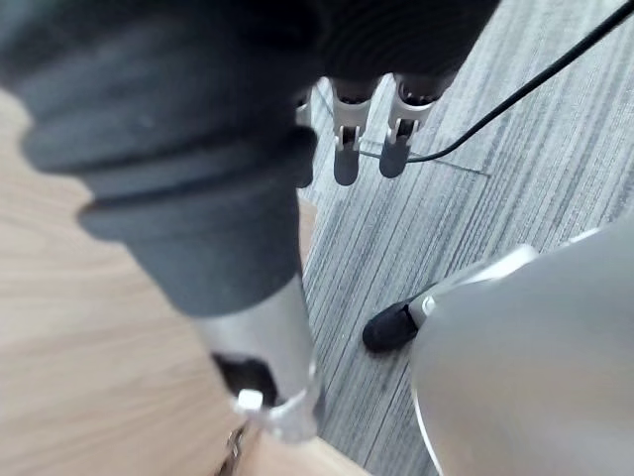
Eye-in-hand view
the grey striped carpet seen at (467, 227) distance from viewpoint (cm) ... 54
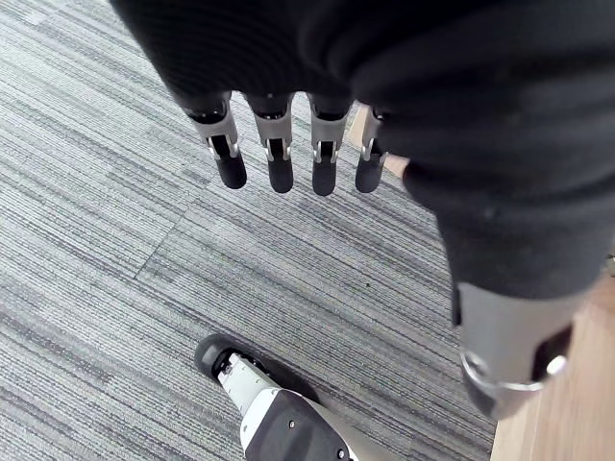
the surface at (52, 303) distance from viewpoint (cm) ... 40
